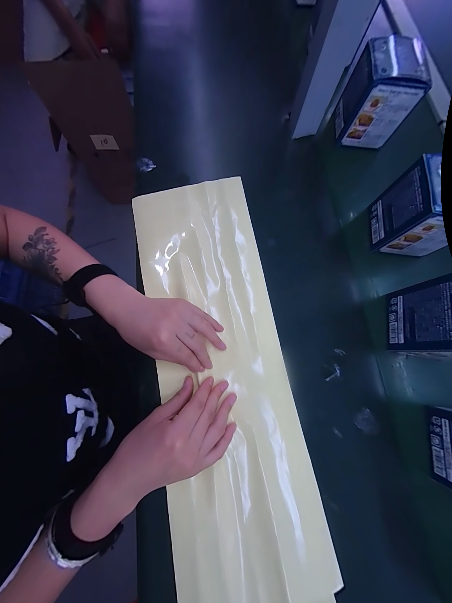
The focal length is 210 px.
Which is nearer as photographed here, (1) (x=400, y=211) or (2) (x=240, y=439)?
(2) (x=240, y=439)

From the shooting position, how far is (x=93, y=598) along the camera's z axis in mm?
853

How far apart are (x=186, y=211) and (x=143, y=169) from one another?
116mm

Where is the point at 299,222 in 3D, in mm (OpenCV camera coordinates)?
(209, -223, 581)

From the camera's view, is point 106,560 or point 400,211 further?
point 106,560

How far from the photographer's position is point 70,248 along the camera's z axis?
0.261 m

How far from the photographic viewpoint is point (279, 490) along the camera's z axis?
0.221m

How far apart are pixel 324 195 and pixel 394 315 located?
13.78 inches

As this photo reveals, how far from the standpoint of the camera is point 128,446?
198 mm

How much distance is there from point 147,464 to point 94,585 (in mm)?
1362

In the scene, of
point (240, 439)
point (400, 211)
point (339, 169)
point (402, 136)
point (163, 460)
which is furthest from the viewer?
point (339, 169)

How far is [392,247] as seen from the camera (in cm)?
29.5

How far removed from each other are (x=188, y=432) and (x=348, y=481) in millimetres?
203

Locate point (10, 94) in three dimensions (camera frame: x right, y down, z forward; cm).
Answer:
(-80.5, -77.3, 76.7)

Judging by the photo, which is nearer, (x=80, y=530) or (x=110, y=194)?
(x=80, y=530)

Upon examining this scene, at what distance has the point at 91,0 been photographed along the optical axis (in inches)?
33.51

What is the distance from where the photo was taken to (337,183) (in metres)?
0.458

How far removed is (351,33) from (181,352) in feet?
1.379

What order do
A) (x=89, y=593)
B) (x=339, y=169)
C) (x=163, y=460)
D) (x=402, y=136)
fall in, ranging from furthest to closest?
(x=89, y=593) → (x=339, y=169) → (x=402, y=136) → (x=163, y=460)

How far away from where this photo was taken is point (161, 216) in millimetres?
302

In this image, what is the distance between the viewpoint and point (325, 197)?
0.495 m

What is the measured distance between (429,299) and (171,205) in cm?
35.1

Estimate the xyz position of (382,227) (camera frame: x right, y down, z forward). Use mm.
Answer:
(226, -107, 296)
